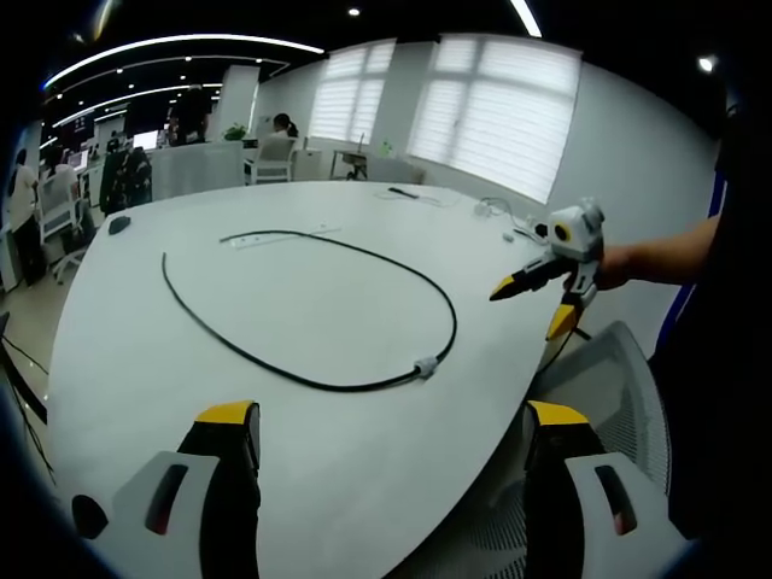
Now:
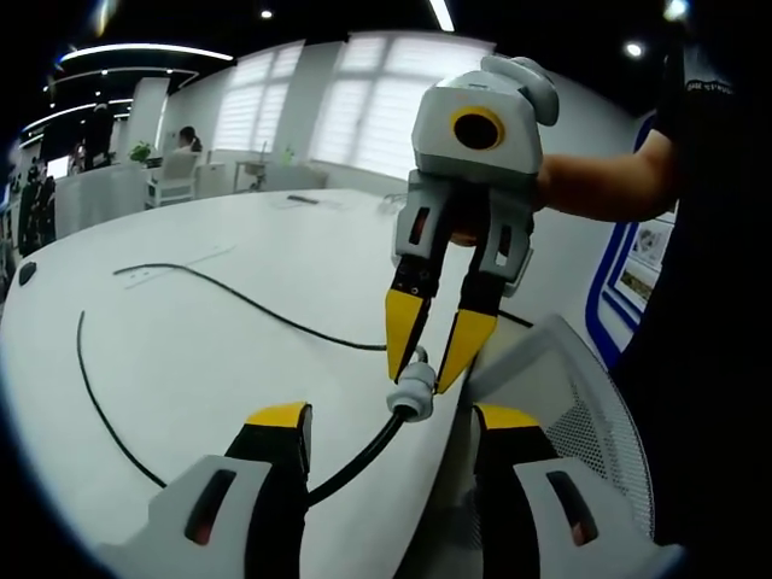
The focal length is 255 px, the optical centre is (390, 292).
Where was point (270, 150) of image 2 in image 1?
[368, 142]
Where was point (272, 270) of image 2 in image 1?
[376, 252]
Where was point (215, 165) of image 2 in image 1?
[312, 151]
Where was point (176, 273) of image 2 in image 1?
[290, 240]
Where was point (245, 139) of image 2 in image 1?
[342, 129]
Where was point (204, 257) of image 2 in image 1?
[312, 232]
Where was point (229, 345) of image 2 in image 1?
[336, 307]
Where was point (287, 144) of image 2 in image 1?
[385, 137]
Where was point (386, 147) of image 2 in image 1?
[482, 150]
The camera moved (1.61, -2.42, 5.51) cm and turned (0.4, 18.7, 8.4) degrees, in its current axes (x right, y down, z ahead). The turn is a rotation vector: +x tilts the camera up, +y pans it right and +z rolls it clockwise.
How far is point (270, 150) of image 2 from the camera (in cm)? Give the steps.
In image 1: (368, 142)
Lens distortion: too large to triangulate
Depth by eye ~ 285.9 cm
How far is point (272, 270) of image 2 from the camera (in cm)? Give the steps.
In image 1: (376, 252)
Lens distortion: too large to triangulate
Depth by eye ~ 50.3 cm
